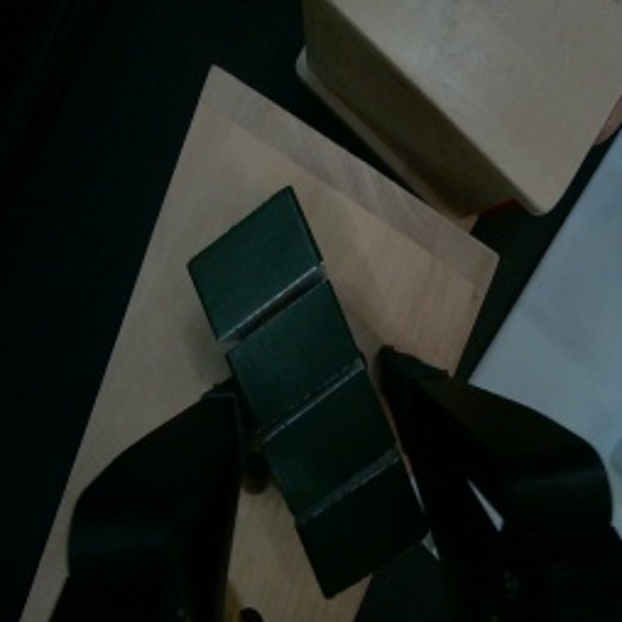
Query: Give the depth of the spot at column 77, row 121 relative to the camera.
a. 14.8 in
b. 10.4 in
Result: b. 10.4 in
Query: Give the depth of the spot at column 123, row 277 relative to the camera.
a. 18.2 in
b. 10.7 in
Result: b. 10.7 in
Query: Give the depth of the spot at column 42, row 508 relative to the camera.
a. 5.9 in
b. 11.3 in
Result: b. 11.3 in
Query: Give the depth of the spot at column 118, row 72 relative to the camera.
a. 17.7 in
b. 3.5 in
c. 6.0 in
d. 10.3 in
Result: d. 10.3 in
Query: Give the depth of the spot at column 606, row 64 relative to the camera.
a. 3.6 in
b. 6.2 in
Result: b. 6.2 in
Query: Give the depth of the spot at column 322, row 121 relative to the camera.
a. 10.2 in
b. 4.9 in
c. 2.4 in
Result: a. 10.2 in
